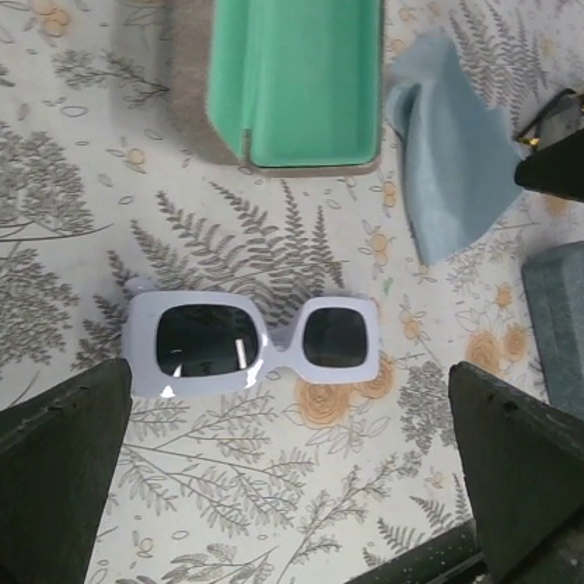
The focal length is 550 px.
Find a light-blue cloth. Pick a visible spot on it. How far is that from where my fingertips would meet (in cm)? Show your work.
Where the fingertips would meet: pixel (286, 371), depth ~ 14.9 cm
Light-blue cloth: pixel (461, 156), depth ~ 38.0 cm
Forward = object depth - fingertip depth = 38.0 - 14.9 = 23.1 cm
Right of the fingertips ~ 11.9 cm
Down from the fingertips ~ -12.0 cm
Distance = sqrt(forward**2 + right**2 + down**2) = sqrt(23.1**2 + 11.9**2 + (-12.0)**2) = 28.6 cm
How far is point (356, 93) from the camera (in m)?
0.27
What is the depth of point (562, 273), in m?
0.40
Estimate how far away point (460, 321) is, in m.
0.38
